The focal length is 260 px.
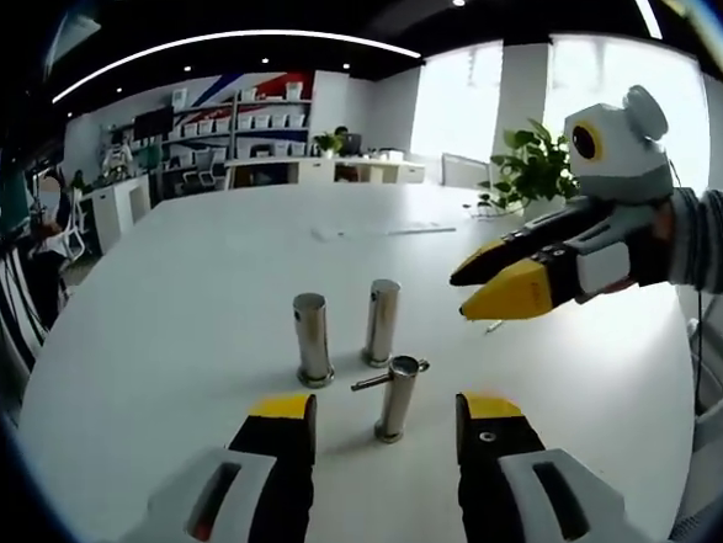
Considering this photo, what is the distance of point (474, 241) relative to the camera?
1.573 feet

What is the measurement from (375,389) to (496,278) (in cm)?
11.2

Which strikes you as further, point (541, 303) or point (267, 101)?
point (267, 101)

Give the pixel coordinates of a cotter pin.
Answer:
(373, 379)

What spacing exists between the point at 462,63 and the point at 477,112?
95.8 centimetres

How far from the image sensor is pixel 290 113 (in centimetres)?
437.7

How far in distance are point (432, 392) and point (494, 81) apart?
144.97 inches

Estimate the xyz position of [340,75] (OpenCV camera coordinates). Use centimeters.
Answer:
(-52.3, -416.5, 441.1)

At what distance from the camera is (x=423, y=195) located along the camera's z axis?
35.86 inches

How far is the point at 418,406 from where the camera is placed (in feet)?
0.518

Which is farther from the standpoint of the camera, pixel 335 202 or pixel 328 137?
pixel 328 137

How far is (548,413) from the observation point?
141 mm

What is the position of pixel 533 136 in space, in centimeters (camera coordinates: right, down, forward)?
(53.0, -43.5, 60.8)

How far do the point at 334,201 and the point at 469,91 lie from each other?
3.445 metres

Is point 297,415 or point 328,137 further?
point 328,137

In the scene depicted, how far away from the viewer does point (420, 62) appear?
11.297ft

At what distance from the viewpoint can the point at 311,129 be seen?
4.664 m

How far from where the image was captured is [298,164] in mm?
2629
